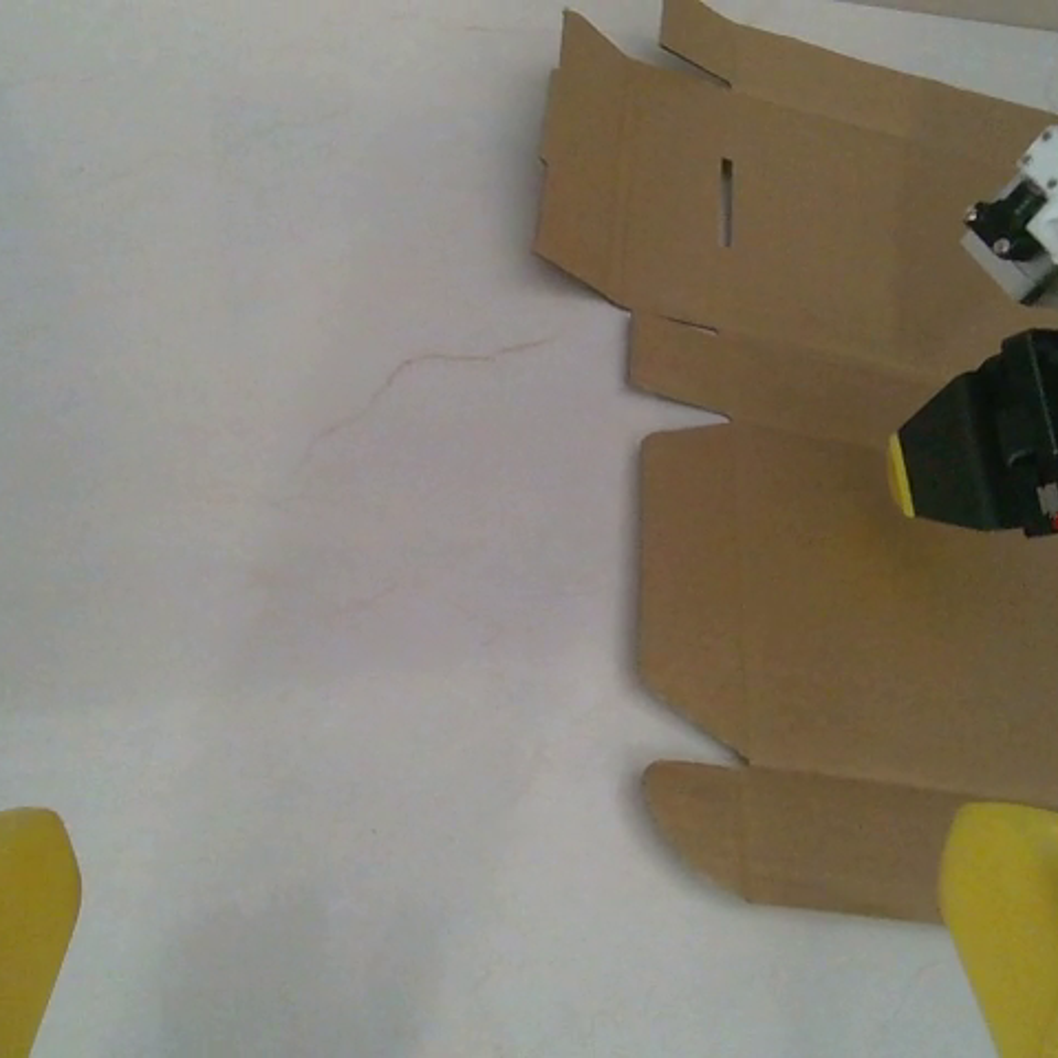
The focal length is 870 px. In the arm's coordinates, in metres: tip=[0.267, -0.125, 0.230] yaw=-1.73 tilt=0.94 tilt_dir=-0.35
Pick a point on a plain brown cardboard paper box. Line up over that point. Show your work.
Plain brown cardboard paper box: at (900, 671)
Where the gripper would land: (347, 926)
Offset right in the image ≈ 0.224 m
Offset up in the image ≈ 0.097 m
Image right, in the arm's axes = (cos(yaw), sin(yaw)) = (cos(-1.73), sin(-1.73)) = (-0.159, -0.987)
Image up, in the arm's axes = (-sin(yaw), cos(yaw)) = (0.987, -0.159)
Move = offset right · image right + offset up · image up = 0.224 · (-0.159, -0.987) + 0.097 · (0.987, -0.159) = (0.060, -0.237) m
Goal = tip + move = (0.267, -0.125) + (0.060, -0.237) = (0.327, -0.362) m
Distance to move = √(0.060² + (-0.237)²) = 0.244 m
Already lined up (within 0.02 m)? 0.244 ≥ 0.02, so no
